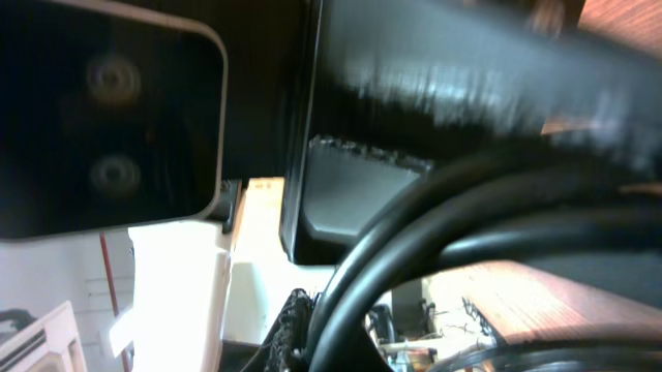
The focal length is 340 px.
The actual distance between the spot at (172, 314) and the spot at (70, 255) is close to 2.81 m.
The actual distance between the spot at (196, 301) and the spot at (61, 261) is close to 2.80 m.
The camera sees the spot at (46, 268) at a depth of 2.24 m.
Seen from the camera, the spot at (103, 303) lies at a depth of 2.57 m.
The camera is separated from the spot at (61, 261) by 2.32 m.
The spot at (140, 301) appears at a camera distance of 0.21 m.
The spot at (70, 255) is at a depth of 2.38 m.
